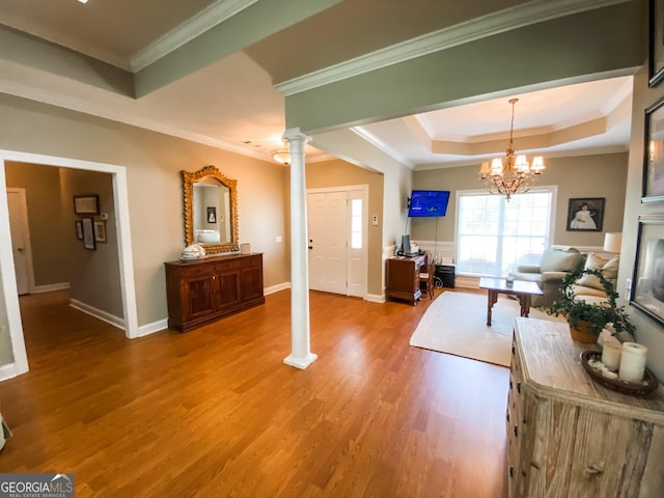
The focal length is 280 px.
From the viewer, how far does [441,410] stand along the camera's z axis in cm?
222

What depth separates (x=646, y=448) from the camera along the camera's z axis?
1.01m

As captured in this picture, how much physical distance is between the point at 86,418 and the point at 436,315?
409 cm

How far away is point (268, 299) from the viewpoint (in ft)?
17.3

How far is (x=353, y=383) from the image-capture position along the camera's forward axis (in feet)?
8.47

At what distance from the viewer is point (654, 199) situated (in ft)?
3.97

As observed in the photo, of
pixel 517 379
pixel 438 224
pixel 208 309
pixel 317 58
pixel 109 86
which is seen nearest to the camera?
pixel 517 379

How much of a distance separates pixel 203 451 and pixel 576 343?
2.32m

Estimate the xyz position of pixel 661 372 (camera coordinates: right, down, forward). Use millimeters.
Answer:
(1331, 501, 1121)

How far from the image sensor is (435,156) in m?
5.32

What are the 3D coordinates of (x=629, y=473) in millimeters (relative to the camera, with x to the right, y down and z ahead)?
(1118, 845, 1043)

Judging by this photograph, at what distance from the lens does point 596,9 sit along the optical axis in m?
1.46

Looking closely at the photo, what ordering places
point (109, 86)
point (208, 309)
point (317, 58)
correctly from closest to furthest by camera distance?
point (317, 58), point (109, 86), point (208, 309)

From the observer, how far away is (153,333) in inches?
145

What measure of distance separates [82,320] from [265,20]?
15.7 feet

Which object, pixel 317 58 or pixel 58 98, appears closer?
pixel 317 58

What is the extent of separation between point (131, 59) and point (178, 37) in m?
0.72

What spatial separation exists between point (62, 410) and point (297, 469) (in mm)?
1991

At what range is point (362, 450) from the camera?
72.1 inches

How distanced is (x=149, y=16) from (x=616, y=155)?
683 centimetres

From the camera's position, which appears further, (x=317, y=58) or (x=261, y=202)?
(x=261, y=202)

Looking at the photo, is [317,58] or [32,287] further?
[32,287]

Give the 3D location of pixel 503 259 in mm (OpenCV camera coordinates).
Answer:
(3596, 228, 5809)
